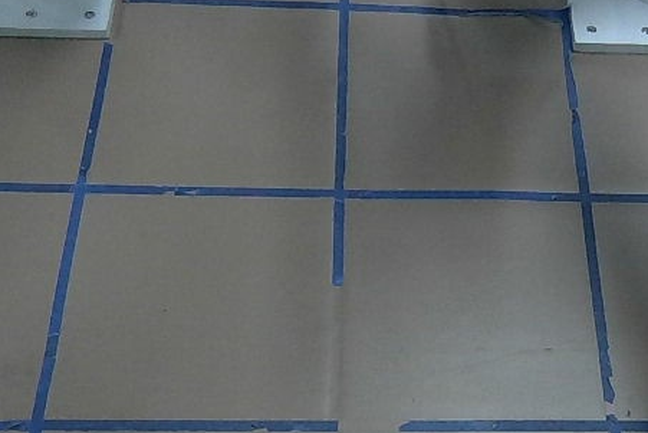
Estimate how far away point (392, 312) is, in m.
0.906
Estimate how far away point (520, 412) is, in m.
0.867
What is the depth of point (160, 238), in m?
0.938
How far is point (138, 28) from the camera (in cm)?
105.8
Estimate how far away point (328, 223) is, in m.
0.953
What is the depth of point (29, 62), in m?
1.035
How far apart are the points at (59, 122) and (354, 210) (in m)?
0.311
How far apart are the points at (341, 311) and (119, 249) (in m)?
0.218
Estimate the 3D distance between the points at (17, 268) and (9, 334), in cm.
6.6
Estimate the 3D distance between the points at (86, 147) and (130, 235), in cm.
11.4
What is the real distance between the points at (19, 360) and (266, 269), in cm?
22.9
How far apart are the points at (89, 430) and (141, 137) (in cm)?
30.8
